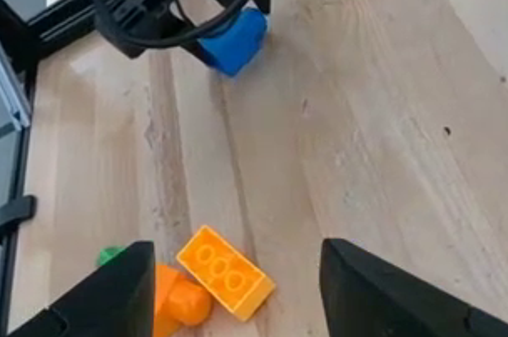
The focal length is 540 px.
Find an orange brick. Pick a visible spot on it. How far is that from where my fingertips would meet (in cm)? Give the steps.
Where the fingertips would meet: pixel (234, 260), depth: about 10.9 cm
Orange brick: pixel (238, 282), depth: about 34.9 cm
Ahead = object depth - fingertip depth = 34.9 - 10.9 = 24.0 cm
Right of the fingertips: about 2.5 cm
Down from the fingertips: about 5.6 cm
Total distance = sqrt(ahead^2 + right^2 + down^2) = sqrt(24.0^2 + 2.5^2 + 5.6^2) = 24.8 cm
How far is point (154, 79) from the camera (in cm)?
53.7
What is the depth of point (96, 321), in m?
0.070
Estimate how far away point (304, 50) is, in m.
0.452
